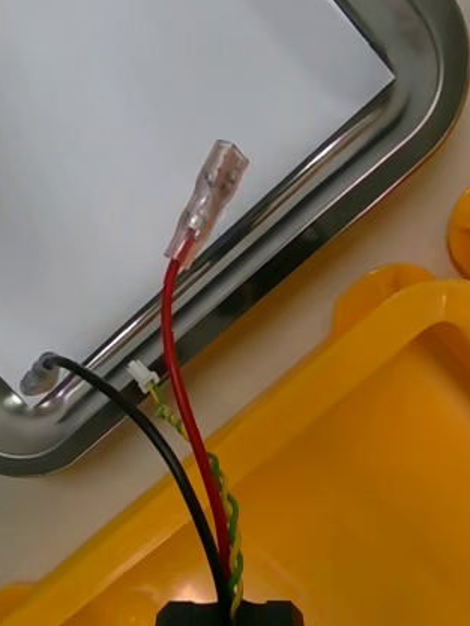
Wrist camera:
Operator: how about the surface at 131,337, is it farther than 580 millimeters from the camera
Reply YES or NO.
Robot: NO
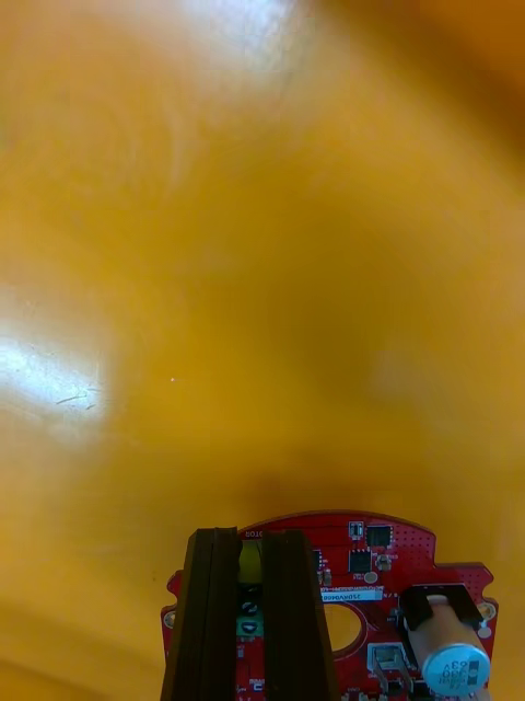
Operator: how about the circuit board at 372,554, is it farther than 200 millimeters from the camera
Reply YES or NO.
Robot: NO
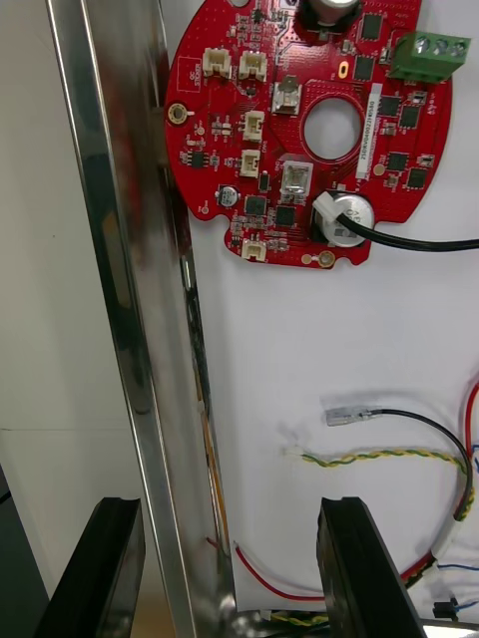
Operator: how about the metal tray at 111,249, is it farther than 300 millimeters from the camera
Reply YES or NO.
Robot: NO
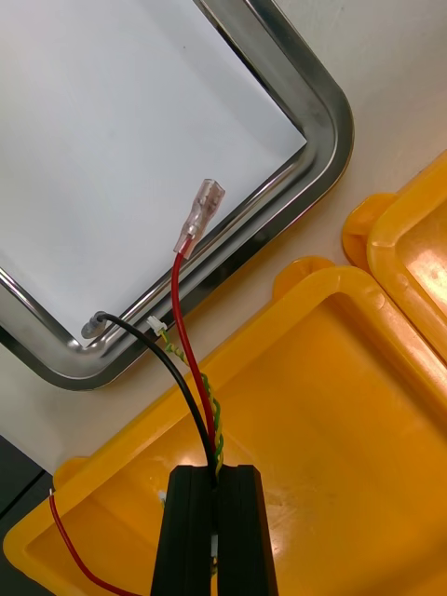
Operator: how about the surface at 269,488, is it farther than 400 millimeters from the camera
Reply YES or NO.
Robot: NO
